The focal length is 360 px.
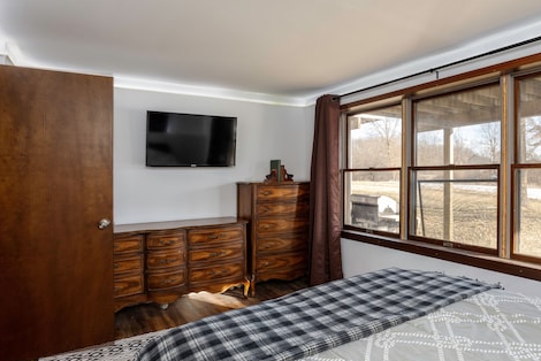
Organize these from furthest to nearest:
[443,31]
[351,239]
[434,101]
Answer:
[351,239], [434,101], [443,31]

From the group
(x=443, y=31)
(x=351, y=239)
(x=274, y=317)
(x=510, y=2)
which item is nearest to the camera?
(x=274, y=317)

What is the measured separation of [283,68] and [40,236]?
7.73ft

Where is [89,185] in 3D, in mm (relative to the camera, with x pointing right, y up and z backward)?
(-1336, -36, -2868)

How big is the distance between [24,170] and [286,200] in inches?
93.9

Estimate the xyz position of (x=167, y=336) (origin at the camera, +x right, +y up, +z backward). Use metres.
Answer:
(-0.39, -0.59, -1.45)

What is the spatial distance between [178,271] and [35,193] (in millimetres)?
1400

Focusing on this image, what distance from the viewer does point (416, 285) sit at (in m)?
1.90

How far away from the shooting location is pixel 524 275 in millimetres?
2346

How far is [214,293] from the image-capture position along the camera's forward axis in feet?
13.1

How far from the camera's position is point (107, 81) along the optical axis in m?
2.90

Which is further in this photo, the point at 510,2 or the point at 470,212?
the point at 470,212

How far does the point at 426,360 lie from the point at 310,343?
1.28 ft

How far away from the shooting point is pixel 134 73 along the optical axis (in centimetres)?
370

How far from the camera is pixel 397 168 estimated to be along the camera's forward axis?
11.5 ft

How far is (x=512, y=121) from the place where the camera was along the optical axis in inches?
98.5

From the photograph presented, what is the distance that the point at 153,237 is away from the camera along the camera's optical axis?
3503mm

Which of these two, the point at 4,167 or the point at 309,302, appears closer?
the point at 309,302

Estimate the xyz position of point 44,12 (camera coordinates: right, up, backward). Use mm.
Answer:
(-1383, 1043, -2379)

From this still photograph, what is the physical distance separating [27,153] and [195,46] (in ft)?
4.61

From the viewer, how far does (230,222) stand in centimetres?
393

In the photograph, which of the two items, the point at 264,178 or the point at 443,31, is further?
the point at 264,178

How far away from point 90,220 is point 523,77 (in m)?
3.36
